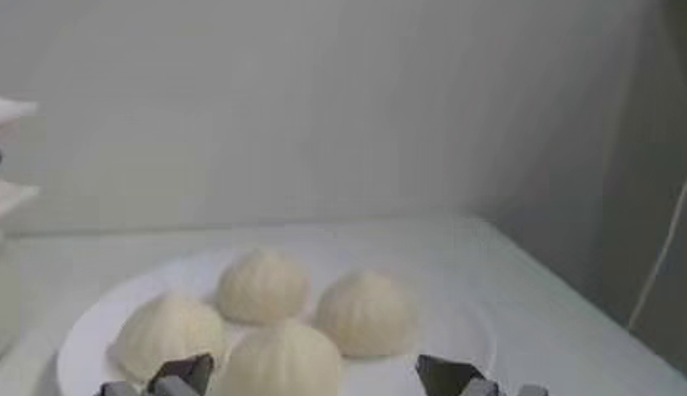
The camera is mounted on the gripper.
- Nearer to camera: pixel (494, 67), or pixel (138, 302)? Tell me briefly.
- Pixel (138, 302), by the look of it.
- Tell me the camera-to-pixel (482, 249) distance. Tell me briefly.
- Pixel (482, 249) sits about 64.5 cm away.
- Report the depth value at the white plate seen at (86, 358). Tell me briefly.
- Estimated at 36.8 cm.
